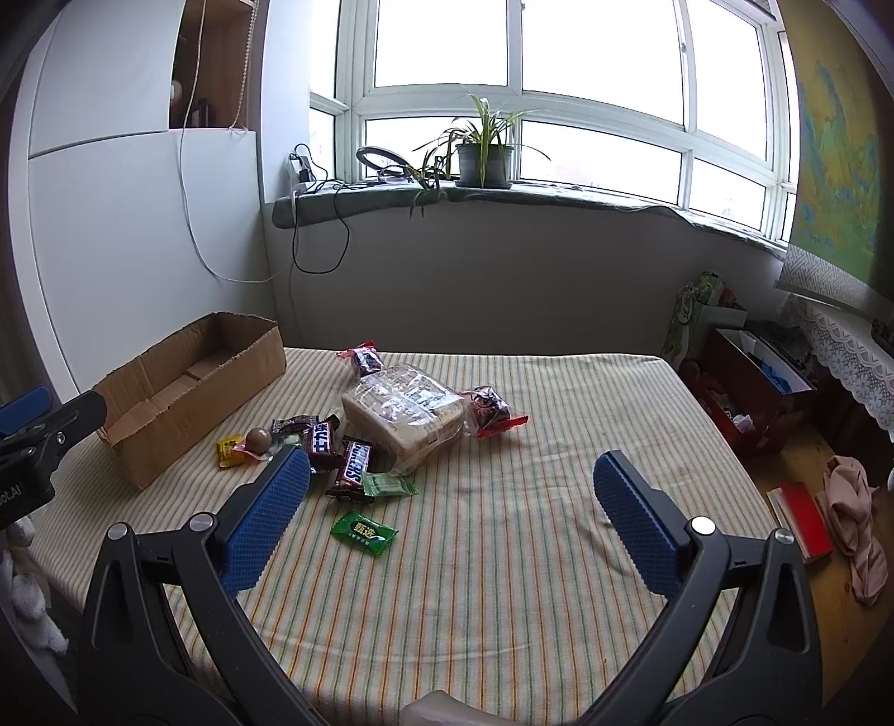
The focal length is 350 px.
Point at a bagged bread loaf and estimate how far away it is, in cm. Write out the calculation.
Pixel: (398, 406)
Endpoints: (371, 441), (437, 381)
Size in the image = sqrt((437 - 371)^2 + (441 - 381)^2) = 89 px
True size ≈ 8.4 cm
Depth = focal length * true size / size in the image = 350 * 8.4 / 89 = 33.0 cm
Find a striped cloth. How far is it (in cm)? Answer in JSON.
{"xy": [507, 596], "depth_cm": 18.4}
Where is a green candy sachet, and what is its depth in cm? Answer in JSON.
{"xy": [358, 528], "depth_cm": 22.5}
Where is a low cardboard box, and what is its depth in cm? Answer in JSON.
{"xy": [190, 394], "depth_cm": 26.7}
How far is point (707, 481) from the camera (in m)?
0.244
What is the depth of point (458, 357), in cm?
45.0
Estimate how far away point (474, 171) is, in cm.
70.3
